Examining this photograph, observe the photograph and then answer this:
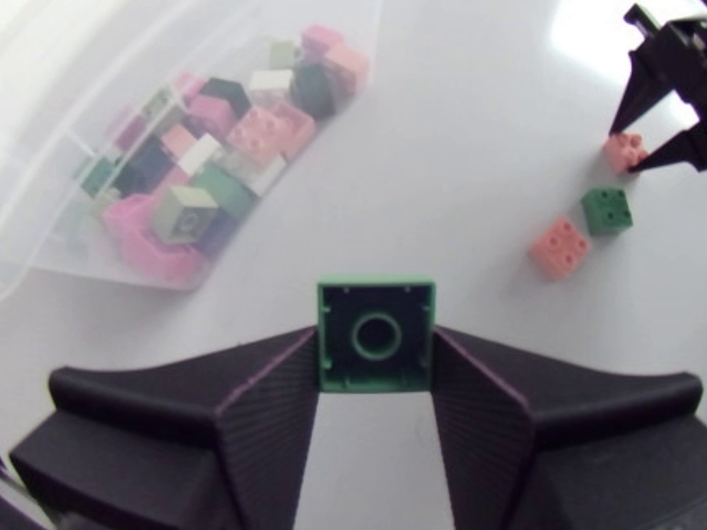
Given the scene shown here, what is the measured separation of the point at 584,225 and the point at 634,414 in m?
0.245

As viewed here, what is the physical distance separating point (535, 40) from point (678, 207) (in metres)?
0.211

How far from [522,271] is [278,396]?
0.212m

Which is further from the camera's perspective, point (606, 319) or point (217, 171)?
point (606, 319)

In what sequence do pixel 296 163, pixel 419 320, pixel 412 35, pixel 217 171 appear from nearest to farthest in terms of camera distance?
1. pixel 419 320
2. pixel 217 171
3. pixel 296 163
4. pixel 412 35

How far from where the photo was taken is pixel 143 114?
0.111 meters

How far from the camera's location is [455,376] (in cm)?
7.8

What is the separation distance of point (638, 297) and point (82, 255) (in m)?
0.344

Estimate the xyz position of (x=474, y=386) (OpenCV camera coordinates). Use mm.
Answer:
(23, 23, 65)

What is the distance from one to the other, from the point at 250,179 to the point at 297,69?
0.255ft

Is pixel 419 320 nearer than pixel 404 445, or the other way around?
pixel 419 320

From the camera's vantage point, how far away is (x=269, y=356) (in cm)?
7.1

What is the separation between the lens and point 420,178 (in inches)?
10.13

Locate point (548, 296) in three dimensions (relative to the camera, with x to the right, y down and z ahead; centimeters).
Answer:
(13.2, 2.3, 22.9)

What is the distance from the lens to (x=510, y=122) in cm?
26.3

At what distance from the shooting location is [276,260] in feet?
0.827

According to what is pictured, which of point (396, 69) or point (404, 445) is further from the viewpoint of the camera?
point (396, 69)

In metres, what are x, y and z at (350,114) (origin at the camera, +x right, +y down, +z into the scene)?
(-0.004, -0.119, 0.276)

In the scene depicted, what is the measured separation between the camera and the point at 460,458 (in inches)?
2.85

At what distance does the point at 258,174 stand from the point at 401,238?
0.344 feet

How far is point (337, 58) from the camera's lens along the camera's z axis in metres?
0.214

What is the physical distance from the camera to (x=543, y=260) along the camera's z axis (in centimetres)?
22.3

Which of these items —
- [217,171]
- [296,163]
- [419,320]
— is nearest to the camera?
[419,320]
